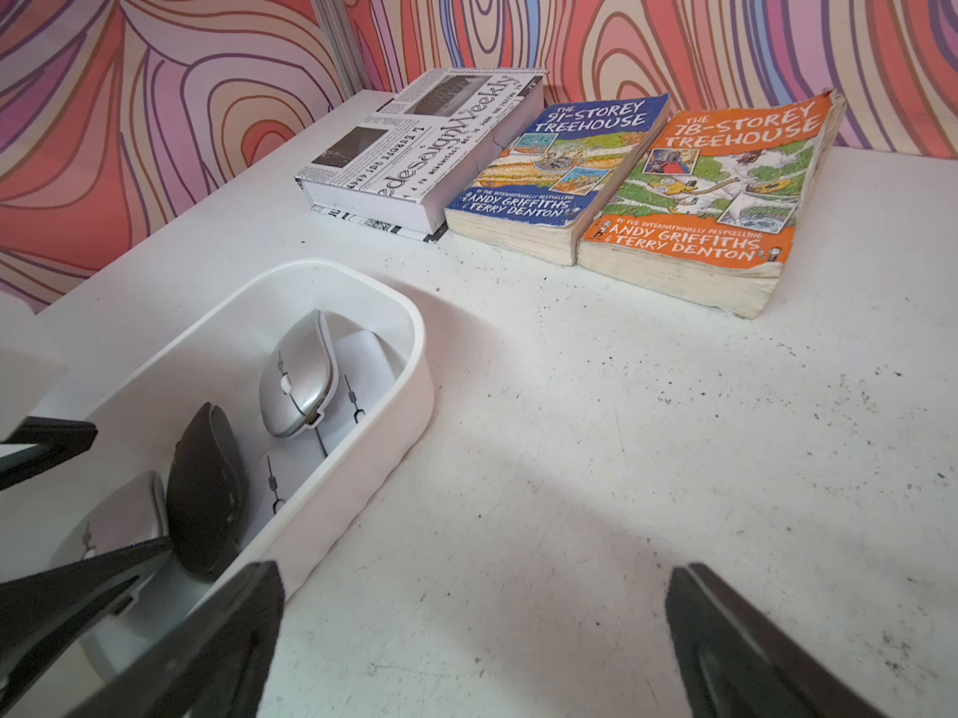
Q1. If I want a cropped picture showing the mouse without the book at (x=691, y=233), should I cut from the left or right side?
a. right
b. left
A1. a

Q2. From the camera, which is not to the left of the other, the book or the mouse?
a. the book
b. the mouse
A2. a

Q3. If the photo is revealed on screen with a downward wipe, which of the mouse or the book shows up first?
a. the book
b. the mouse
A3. a

